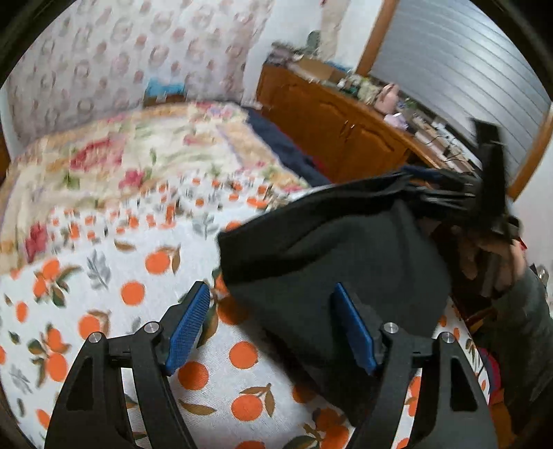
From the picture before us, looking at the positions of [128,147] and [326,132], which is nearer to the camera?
[128,147]

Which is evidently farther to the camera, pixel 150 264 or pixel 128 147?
pixel 128 147

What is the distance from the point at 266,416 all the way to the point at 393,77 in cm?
189.3

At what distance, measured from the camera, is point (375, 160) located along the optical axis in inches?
42.50

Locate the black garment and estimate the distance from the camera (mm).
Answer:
(331, 269), 135 mm

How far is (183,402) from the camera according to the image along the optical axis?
100 mm

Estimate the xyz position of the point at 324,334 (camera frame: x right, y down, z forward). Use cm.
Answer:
(2.9, 5.5, 10.7)

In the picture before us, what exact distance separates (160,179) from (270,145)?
0.474 m

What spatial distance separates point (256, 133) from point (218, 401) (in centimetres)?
96.7

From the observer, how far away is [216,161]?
0.692m

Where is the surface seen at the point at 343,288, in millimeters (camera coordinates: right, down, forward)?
(37, 28, 106)

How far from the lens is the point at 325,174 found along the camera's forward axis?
4.640 feet

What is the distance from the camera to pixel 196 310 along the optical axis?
0.317ft

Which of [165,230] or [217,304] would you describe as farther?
[165,230]

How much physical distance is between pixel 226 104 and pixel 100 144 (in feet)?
2.435

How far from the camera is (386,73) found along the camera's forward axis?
44.63 inches

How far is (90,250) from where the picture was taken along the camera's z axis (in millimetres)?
145

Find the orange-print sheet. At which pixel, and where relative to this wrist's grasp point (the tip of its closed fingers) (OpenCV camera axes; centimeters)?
[103, 276], offset (-14.0, 0.0, 0.7)

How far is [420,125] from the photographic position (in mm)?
1064
